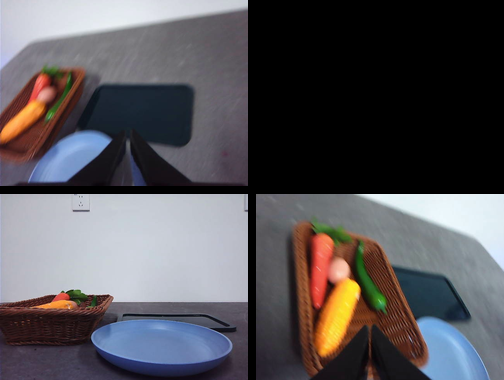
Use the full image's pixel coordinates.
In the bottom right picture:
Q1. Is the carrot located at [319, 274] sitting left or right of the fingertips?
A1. The carrot located at [319, 274] is positioned to the gripper's left.

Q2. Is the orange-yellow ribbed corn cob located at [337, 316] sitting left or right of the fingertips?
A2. The orange-yellow ribbed corn cob located at [337, 316] is positioned to the gripper's left.

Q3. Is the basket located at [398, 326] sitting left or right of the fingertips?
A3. The basket located at [398, 326] is positioned to the gripper's right.

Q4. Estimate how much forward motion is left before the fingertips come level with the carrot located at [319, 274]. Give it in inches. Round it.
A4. The carrot located at [319, 274] lies ahead of the gripper tips, along the gripper axis, by 9 in.

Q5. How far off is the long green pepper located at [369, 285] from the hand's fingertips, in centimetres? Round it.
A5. The long green pepper located at [369, 285] lies roughly 28 cm from the fingertips.

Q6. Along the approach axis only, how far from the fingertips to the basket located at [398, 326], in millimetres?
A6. For the fingertips to be even with the basket located at [398, 326], the arm must advance 213 mm.

